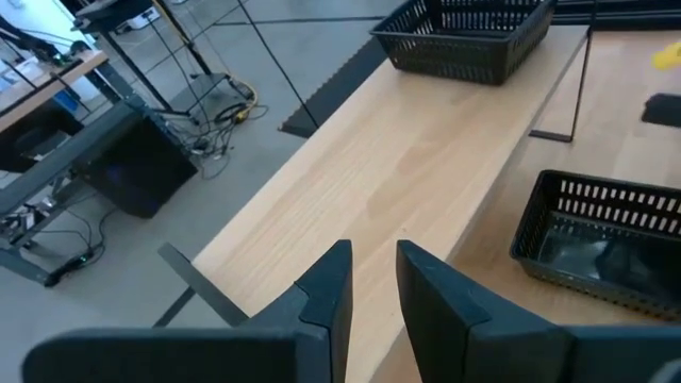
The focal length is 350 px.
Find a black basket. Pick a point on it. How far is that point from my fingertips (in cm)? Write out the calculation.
Where the fingertips would meet: pixel (375, 254), depth ≈ 11.0 cm
Black basket: pixel (597, 240), depth ≈ 34.4 cm
Forward = object depth - fingertip depth = 34.4 - 11.0 = 23.4 cm
Right of the fingertips ≈ 24.7 cm
Down from the fingertips ≈ 2.8 cm
Straight-line distance = √(forward² + right² + down²) = √(23.4² + 24.7² + 2.8²) = 34.1 cm
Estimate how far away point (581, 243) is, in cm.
34.9
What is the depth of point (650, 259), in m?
0.318
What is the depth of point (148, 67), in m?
3.673
